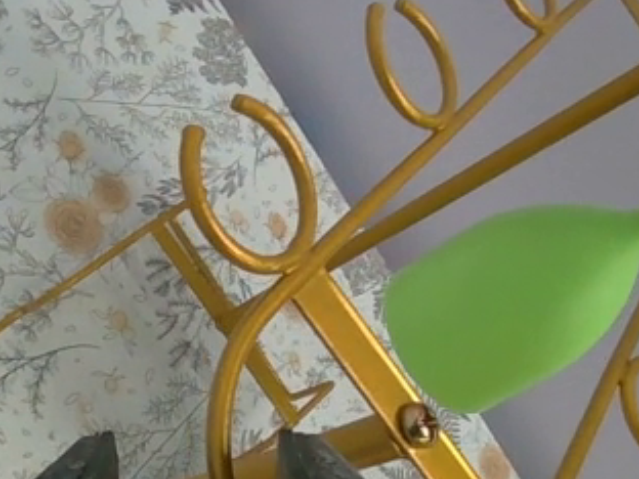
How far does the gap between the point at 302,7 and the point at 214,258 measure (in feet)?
0.754

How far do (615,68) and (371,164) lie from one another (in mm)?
197

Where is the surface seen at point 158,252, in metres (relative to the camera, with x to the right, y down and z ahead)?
(-0.108, 0.009, 0.581)

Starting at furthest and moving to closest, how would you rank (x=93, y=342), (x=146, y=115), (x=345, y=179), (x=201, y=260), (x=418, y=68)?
(x=345, y=179) → (x=418, y=68) → (x=146, y=115) → (x=201, y=260) → (x=93, y=342)

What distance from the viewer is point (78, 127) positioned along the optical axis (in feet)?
1.877

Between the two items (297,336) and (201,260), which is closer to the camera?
(201,260)

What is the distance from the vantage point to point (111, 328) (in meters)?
0.531

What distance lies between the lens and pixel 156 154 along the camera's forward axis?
2.007ft

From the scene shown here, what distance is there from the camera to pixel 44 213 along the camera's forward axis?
528 millimetres

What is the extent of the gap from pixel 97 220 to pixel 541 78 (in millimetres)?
323

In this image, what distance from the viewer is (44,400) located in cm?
48.0

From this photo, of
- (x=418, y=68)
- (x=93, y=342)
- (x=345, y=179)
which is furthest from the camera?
(x=345, y=179)

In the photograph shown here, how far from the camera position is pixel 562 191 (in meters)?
0.675

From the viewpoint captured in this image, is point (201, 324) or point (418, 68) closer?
point (201, 324)

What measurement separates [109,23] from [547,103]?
31.2 cm

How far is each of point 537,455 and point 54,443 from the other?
1.473 ft

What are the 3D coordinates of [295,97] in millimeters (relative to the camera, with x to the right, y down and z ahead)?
(-22, -114, 737)

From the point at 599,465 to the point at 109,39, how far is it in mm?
519

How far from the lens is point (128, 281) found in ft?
1.814

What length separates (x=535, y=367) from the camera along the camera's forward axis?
405 mm

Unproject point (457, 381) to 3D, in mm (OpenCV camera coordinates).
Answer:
(63, 67, 418)

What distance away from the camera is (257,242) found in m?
0.646

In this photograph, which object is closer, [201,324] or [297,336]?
[201,324]
